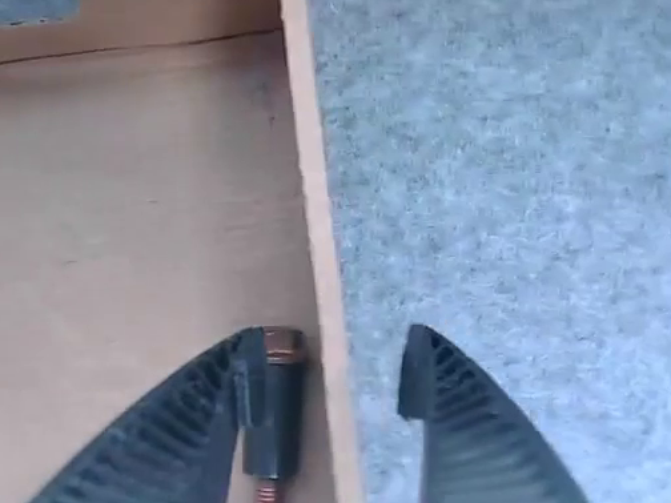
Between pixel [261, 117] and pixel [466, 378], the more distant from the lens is pixel [261, 117].
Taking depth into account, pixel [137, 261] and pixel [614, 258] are 158 mm apart.
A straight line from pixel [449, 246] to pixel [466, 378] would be 94 mm long.
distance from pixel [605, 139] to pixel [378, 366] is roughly 106 mm
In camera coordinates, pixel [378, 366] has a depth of 202 mm.
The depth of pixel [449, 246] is 202 mm.
